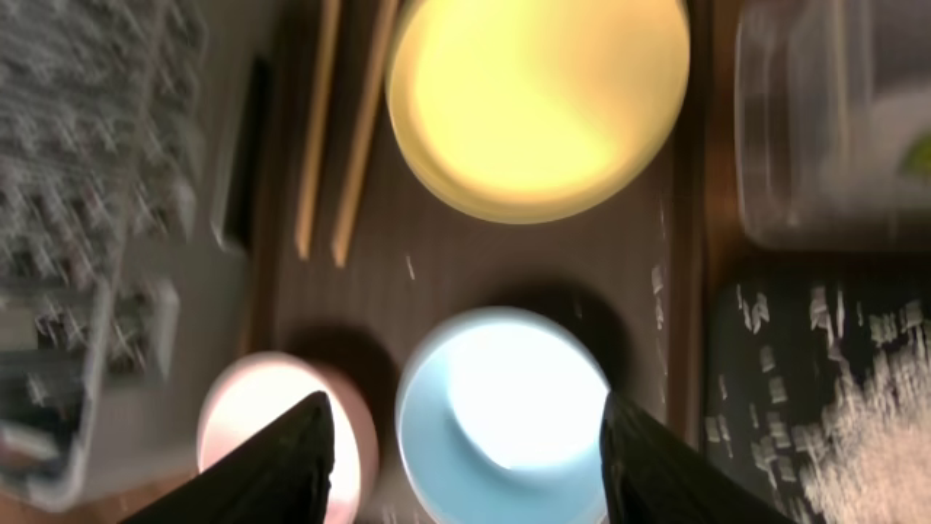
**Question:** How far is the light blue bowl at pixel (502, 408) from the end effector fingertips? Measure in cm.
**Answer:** It's 20.8 centimetres.

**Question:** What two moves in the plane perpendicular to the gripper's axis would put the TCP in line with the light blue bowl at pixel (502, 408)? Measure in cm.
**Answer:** It's 2.5 centimetres to the right and 13.4 centimetres down.

